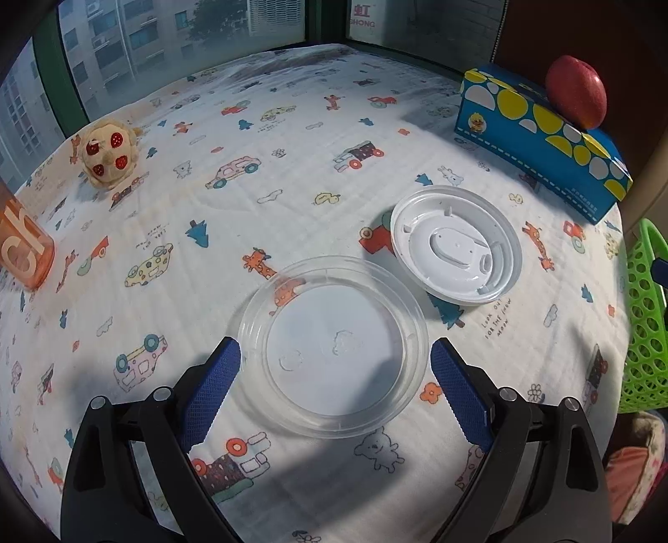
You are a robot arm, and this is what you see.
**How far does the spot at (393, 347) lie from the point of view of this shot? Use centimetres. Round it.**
approx. 14 cm

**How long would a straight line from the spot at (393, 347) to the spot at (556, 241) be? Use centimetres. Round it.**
approx. 19 cm

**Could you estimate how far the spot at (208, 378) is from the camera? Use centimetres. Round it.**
approx. 8 cm

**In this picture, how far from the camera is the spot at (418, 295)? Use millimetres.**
approx. 151 mm

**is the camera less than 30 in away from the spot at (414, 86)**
yep

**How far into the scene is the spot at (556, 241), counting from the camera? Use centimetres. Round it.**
approx. 17 cm

